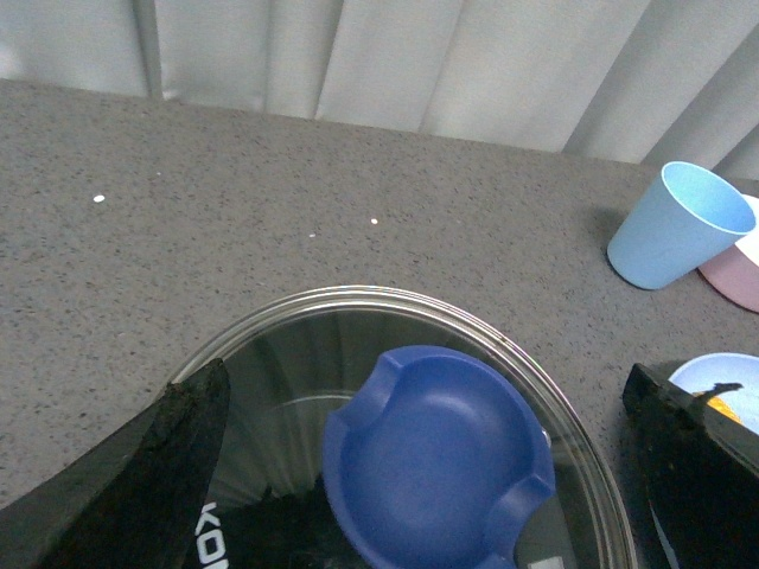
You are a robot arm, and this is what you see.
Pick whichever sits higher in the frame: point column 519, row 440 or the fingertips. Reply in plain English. The fingertips are higher in the frame.
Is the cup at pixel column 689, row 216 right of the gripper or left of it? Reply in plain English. Right, no doubt.
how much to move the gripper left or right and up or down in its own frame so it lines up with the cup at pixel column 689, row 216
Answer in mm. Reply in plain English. You'd move 210 mm to the right and 53 mm down.
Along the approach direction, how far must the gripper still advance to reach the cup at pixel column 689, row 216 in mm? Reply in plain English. It's 235 mm.
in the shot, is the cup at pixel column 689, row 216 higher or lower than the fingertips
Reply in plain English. The cup at pixel column 689, row 216 is higher in the shot.
